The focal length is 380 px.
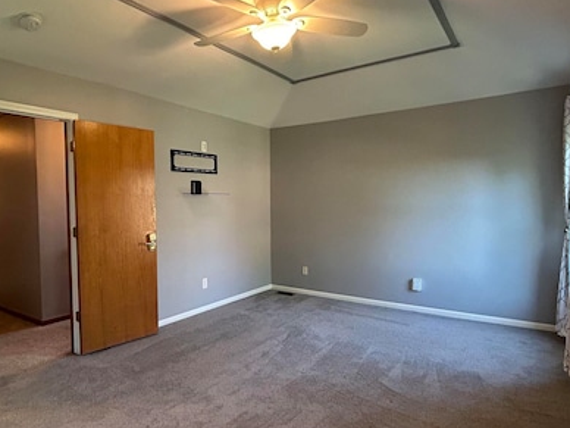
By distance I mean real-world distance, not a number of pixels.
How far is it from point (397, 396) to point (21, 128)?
183 inches

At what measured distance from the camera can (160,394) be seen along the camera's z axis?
2.64 metres

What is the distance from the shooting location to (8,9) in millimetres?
2344

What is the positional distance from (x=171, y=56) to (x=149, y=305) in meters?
2.39

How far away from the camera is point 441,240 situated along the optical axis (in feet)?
15.0

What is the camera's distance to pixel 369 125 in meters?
4.97

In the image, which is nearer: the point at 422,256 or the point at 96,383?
the point at 96,383

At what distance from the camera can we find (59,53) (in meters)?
2.90

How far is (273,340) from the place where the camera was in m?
3.73

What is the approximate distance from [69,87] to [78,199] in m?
0.98

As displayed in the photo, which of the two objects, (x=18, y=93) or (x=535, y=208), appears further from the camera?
(x=535, y=208)

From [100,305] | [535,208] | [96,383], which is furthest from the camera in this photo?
[535,208]

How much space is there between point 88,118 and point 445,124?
378 centimetres

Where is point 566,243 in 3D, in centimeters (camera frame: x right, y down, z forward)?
(258, 28, 373)

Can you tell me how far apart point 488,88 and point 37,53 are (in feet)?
13.8

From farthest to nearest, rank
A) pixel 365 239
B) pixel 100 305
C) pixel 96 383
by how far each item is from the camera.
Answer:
pixel 365 239, pixel 100 305, pixel 96 383

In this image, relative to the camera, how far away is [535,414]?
256cm

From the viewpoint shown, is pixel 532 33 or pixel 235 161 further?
pixel 235 161

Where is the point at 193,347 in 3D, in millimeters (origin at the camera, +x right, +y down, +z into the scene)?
(-869, 1253, 3496)

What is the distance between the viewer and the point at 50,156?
13.8ft

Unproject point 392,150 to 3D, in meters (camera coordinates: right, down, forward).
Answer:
(1.30, -0.77, 4.82)

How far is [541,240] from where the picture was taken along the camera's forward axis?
4.08 metres

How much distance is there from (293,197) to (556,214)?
3.04 metres
